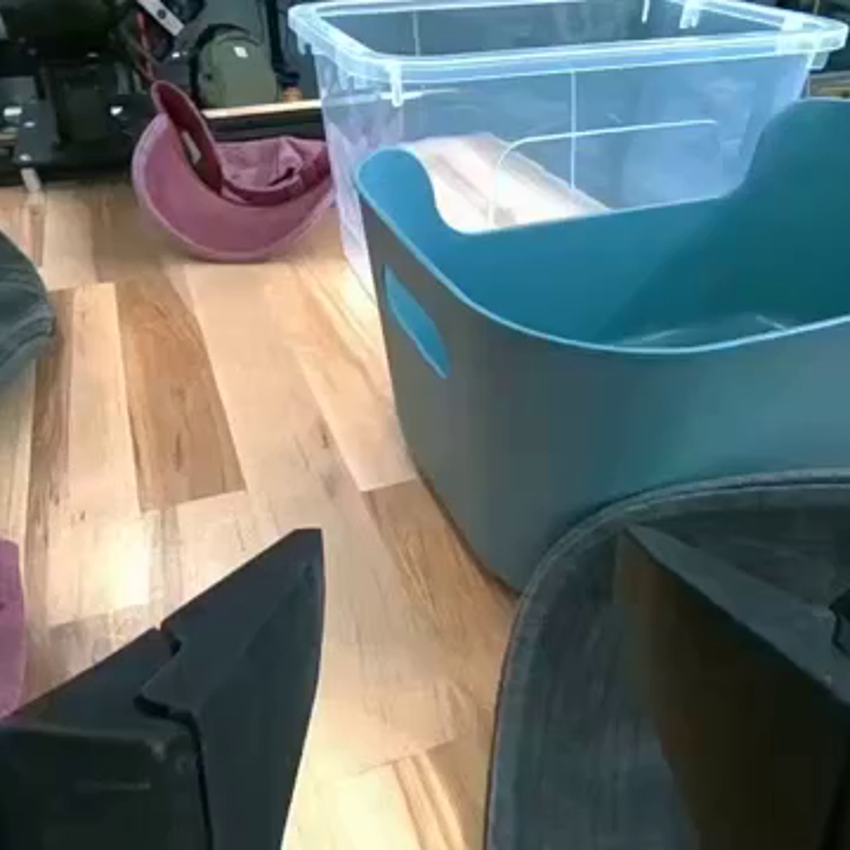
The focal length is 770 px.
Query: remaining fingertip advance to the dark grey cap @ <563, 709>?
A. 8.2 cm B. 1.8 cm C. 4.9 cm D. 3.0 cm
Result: A
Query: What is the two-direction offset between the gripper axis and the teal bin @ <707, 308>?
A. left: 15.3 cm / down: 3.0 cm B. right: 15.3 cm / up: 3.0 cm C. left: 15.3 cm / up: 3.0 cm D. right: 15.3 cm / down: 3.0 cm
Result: D
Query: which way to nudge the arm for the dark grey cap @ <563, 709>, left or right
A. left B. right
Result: B
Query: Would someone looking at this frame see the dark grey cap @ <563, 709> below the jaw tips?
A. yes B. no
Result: A
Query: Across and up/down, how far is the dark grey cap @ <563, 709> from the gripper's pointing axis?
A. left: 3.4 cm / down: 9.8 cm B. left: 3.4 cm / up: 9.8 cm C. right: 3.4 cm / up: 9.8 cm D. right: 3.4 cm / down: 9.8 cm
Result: D
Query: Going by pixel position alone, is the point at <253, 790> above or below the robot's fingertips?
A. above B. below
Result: B
